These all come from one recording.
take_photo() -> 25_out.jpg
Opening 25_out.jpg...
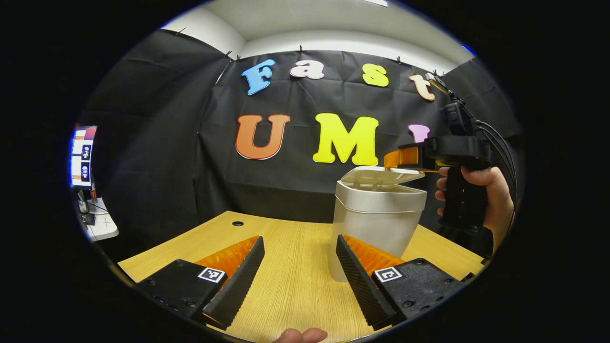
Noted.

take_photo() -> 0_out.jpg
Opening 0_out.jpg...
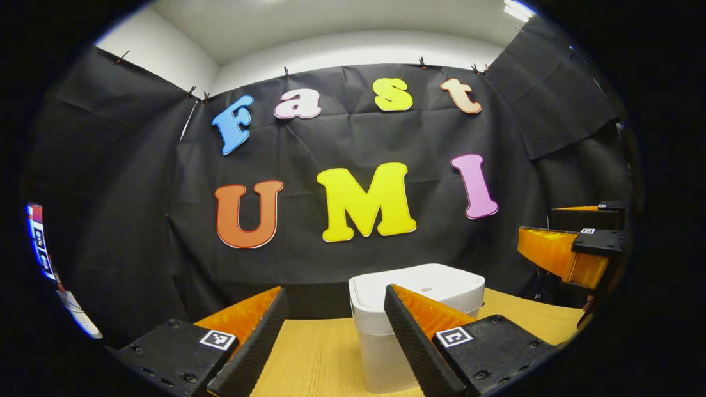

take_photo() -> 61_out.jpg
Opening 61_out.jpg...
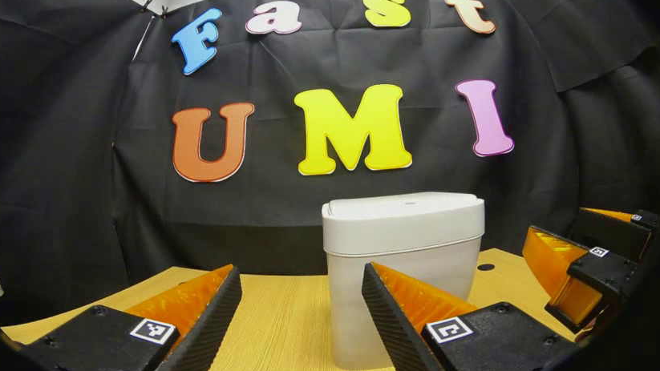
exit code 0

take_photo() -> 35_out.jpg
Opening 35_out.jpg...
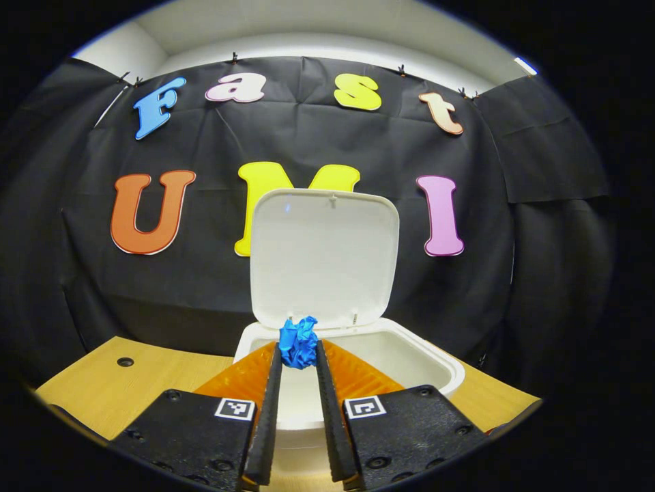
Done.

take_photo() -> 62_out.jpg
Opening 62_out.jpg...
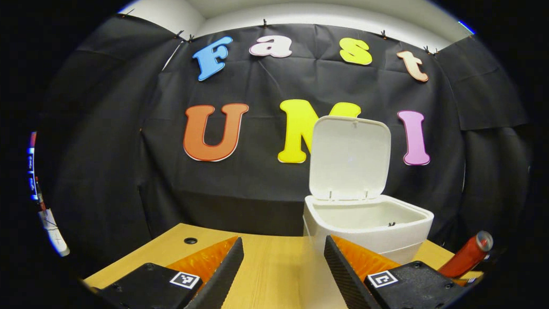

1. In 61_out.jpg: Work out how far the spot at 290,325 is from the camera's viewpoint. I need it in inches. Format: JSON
{"value_in": 15.5}
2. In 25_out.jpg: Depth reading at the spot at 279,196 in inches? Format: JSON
{"value_in": 27.2}
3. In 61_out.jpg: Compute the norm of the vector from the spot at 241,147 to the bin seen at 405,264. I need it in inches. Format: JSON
{"value_in": 23.5}
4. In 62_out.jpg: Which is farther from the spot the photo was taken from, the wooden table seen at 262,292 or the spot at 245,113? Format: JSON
{"value": "spot at 245,113"}
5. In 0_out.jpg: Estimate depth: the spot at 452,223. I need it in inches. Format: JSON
{"value_in": 26.7}
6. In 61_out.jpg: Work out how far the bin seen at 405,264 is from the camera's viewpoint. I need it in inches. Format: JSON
{"value_in": 9.2}
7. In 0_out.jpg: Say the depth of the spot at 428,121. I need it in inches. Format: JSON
{"value_in": 30.3}
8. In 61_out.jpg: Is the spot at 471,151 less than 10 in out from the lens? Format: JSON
{"value": false}
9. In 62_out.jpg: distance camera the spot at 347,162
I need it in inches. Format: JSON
{"value_in": 12.8}
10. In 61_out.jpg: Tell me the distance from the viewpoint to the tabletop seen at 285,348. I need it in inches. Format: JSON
{"value_in": 12.7}
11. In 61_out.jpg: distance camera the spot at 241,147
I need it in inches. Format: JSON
{"value_in": 27.1}
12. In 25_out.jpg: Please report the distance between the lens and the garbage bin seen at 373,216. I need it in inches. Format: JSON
{"value_in": 9.0}
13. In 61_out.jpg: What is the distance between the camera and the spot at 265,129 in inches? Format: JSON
{"value_in": 27.2}
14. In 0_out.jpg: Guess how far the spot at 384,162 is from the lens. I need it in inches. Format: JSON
{"value_in": 28.1}
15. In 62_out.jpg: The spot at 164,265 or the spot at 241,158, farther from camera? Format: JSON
{"value": "spot at 241,158"}
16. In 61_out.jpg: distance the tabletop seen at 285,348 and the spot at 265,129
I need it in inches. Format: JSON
{"value_in": 24.1}
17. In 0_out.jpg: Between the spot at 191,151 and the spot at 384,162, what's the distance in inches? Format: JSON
{"value_in": 32.2}
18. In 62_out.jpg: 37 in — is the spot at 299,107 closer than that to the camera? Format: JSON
{"value": true}
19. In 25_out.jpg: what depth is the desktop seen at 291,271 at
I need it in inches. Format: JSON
{"value_in": 12.2}
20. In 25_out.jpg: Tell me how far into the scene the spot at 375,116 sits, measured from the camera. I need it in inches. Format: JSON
{"value_in": 26.3}
